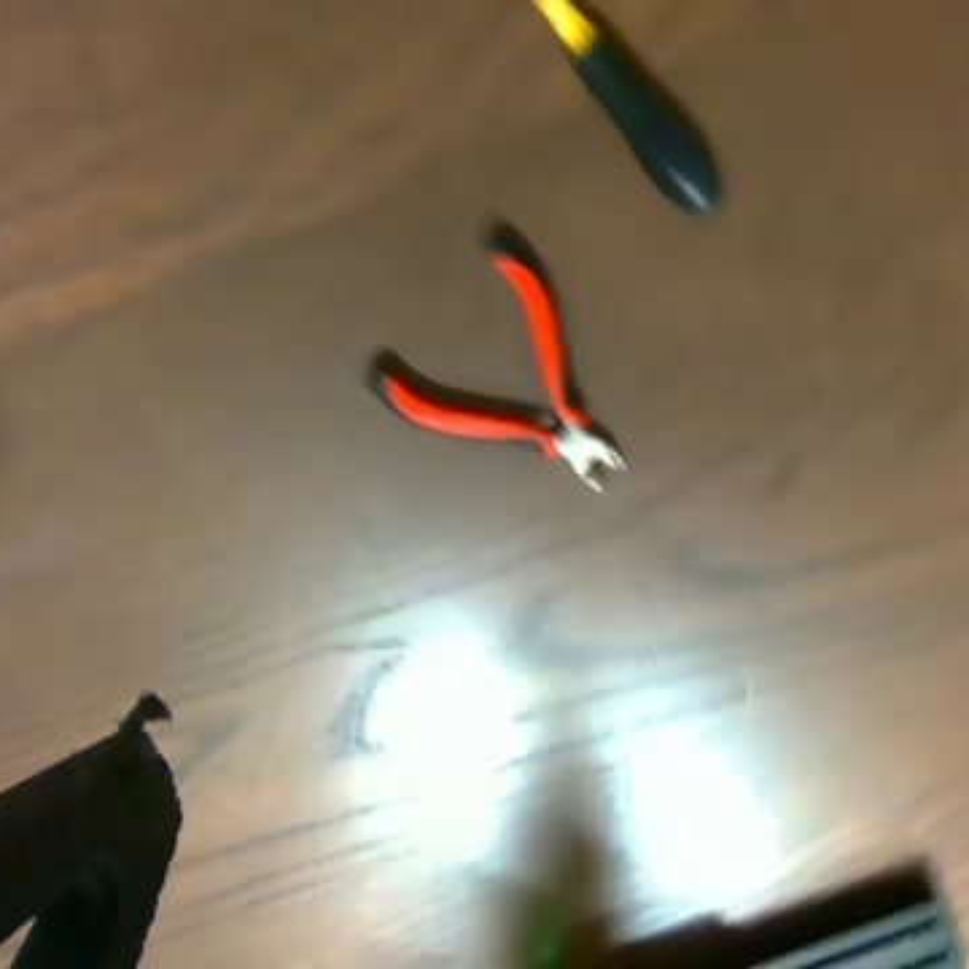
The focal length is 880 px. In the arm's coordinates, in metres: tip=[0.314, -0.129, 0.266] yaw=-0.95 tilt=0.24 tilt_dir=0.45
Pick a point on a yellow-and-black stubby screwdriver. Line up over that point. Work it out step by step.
Yellow-and-black stubby screwdriver: at (666, 144)
Where the gripper would land: (560, 439)
Offset right in the picture ≈ 0.038 m
Offset up in the picture ≈ 0.114 m
Picture right, in the arm's axes = (cos(yaw), sin(yaw)) = (cos(-0.95), sin(-0.95)) = (0.582, -0.813)
Picture up, in the arm's axes = (-sin(yaw), cos(yaw)) = (0.813, 0.582)
Move = offset right × picture right + offset up × picture up = 0.038 × (0.582, -0.813) + 0.114 × (0.813, 0.582) = (0.115, 0.035) m
Goal = tip + move = (0.314, -0.129) + (0.115, 0.035) = (0.429, -0.094) m
Length of the move = √(0.115² + 0.035²) = 0.120 m
Lined up already (within 0.02 m)? 0.120 ≥ 0.02, so no
